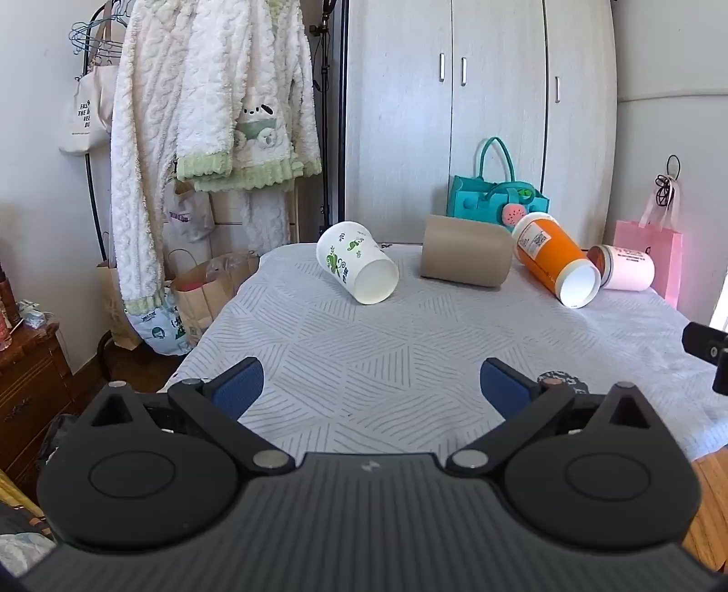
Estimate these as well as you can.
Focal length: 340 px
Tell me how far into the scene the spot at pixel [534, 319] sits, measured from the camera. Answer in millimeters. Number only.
320
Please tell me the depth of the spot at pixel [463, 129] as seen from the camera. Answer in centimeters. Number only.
97.2
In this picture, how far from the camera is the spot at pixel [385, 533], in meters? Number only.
0.042
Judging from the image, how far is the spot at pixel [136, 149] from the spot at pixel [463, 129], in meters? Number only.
0.942
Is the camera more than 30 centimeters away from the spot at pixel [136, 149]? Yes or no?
Yes
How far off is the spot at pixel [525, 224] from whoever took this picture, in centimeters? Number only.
42.2
